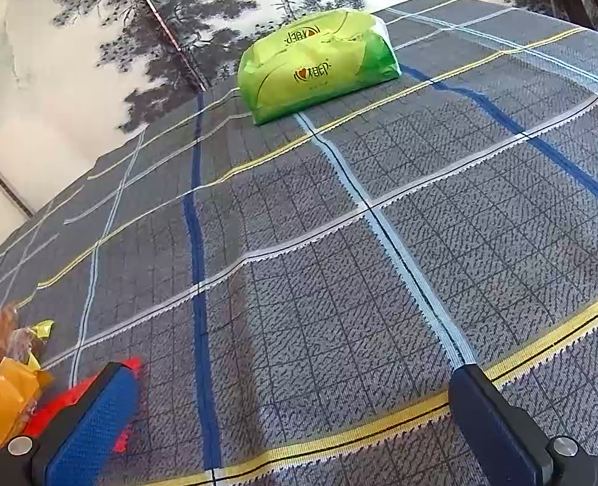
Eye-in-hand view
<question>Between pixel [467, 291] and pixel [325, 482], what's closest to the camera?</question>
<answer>Pixel [325, 482]</answer>
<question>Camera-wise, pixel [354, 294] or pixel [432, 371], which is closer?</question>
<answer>Pixel [432, 371]</answer>
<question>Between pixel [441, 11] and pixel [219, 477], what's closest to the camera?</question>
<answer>Pixel [219, 477]</answer>
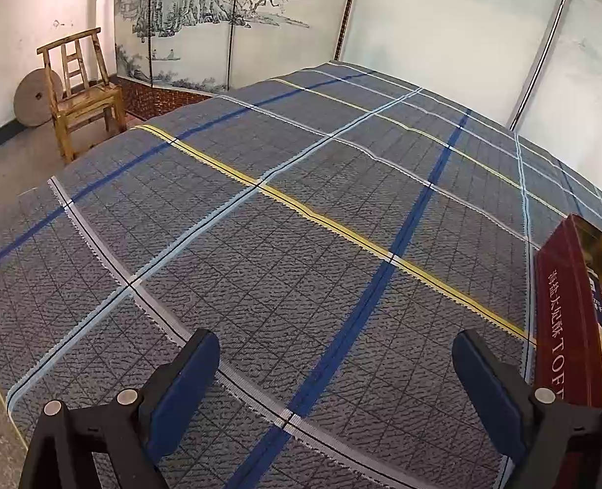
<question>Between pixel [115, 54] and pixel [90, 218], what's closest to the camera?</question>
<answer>Pixel [90, 218]</answer>
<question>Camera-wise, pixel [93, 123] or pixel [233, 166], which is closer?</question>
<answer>Pixel [233, 166]</answer>
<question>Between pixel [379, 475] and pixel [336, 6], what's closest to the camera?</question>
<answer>Pixel [379, 475]</answer>
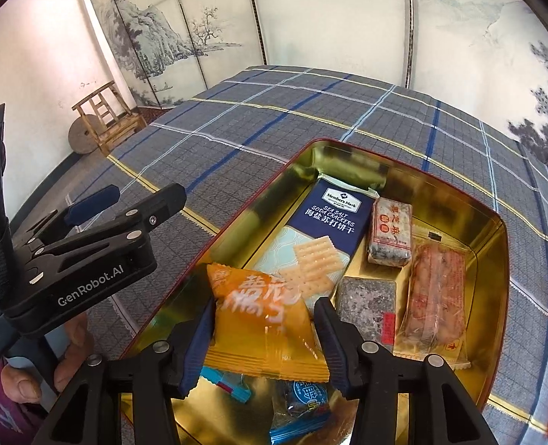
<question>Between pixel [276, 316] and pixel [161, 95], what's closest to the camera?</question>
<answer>Pixel [276, 316]</answer>
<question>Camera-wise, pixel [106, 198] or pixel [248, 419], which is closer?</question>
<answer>Pixel [248, 419]</answer>
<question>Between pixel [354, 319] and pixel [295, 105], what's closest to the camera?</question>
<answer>Pixel [354, 319]</answer>
